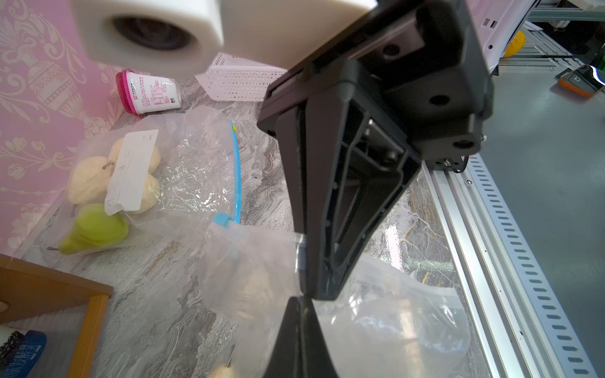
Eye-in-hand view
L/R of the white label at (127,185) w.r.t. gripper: left
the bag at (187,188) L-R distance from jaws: left 22.2 cm
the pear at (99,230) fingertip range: 36.2 cm
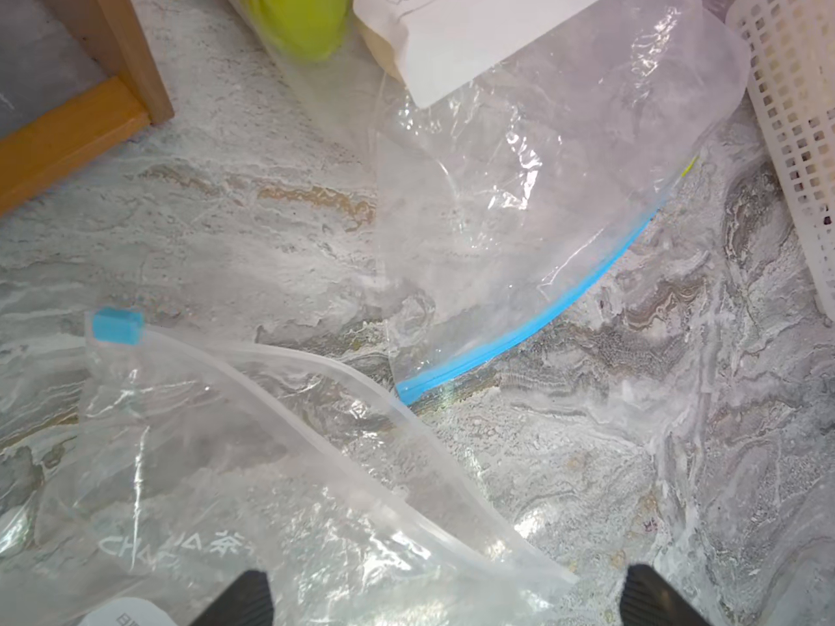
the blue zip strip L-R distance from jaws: left 0.9 cm
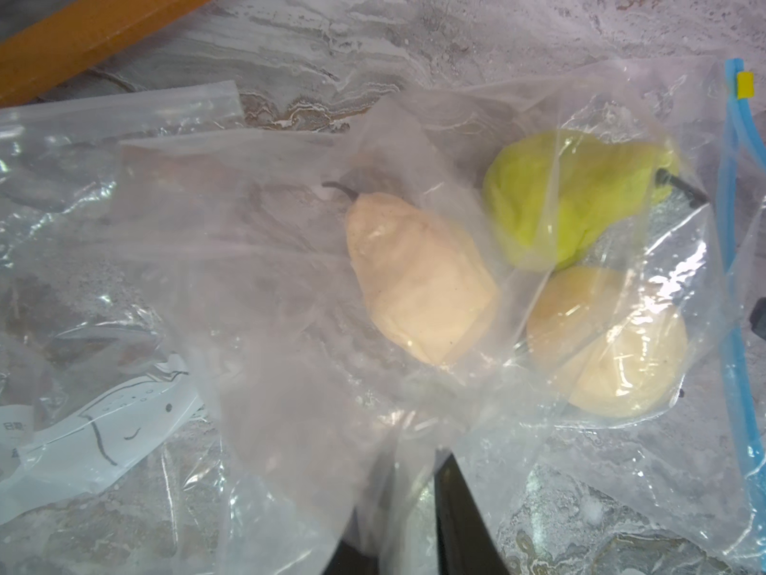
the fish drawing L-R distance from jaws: left 20.8 cm
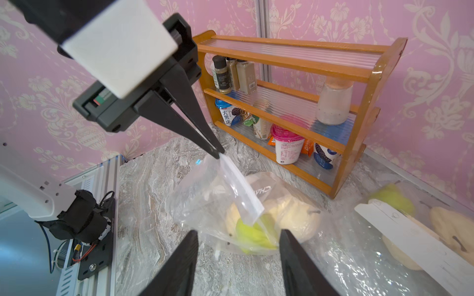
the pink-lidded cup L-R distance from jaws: right 12.4 cm
